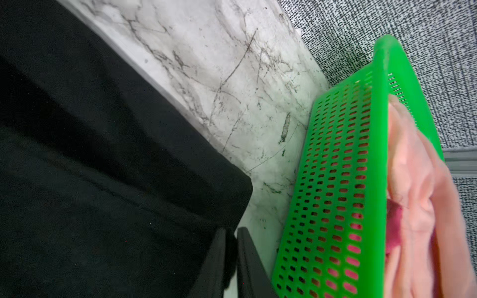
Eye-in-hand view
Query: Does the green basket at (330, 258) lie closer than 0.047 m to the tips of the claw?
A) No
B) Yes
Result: A
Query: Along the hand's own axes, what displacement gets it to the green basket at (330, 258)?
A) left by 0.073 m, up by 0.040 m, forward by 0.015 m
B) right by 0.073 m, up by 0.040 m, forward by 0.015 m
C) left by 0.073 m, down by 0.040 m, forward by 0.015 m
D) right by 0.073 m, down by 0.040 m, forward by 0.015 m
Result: D
